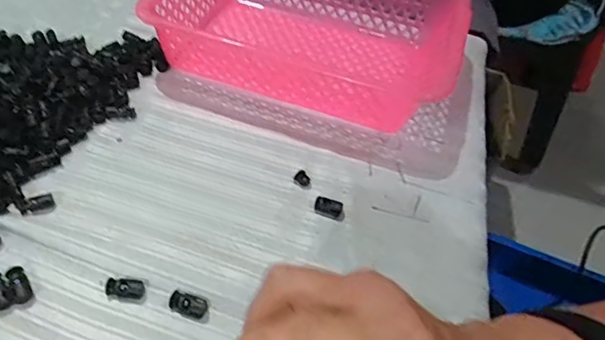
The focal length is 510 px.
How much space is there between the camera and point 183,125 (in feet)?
1.547

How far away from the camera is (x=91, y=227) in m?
0.384

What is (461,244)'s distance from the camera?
1.370 feet

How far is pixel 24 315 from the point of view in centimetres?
33.6

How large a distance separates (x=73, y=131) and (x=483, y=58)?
424 mm

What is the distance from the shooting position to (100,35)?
1.738 feet

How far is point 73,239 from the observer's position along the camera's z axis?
0.376 metres

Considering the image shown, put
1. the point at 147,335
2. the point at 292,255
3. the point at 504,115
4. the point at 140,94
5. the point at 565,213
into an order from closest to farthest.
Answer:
the point at 147,335 < the point at 292,255 < the point at 140,94 < the point at 504,115 < the point at 565,213

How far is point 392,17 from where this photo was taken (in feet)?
1.828

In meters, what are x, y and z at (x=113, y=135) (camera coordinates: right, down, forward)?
(-0.175, -0.032, 0.447)

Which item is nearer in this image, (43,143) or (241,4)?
(43,143)

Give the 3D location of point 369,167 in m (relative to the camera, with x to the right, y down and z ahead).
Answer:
(0.057, -0.003, 0.461)

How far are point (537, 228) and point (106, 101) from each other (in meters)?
0.890

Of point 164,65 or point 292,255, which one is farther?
point 164,65

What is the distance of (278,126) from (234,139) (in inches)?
1.77

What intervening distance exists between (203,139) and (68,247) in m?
0.154

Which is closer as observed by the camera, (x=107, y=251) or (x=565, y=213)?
(x=107, y=251)

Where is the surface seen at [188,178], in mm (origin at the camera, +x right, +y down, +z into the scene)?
(-100, 7, 433)

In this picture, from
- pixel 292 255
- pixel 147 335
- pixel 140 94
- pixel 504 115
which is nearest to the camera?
pixel 147 335

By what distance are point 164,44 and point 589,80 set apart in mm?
833

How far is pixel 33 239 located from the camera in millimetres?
370

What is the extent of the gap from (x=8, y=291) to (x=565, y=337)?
336mm

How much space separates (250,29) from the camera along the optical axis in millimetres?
566
